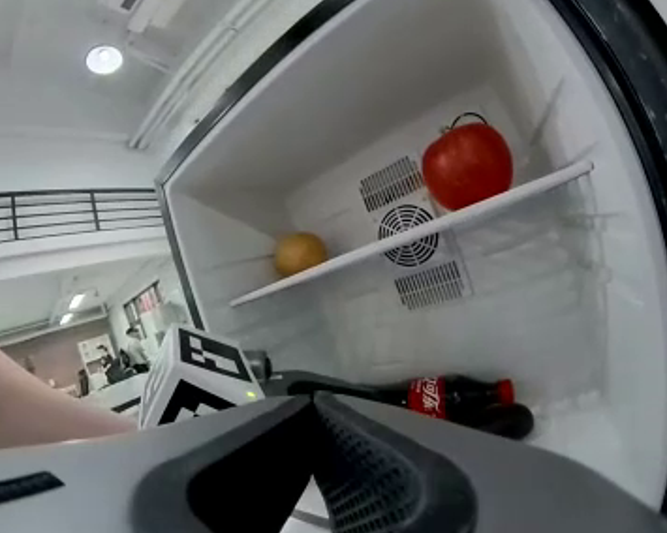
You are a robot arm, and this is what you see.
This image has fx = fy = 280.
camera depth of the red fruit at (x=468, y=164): 0.7 feet
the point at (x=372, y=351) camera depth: 1.4 feet
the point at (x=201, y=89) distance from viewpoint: 12.4 feet
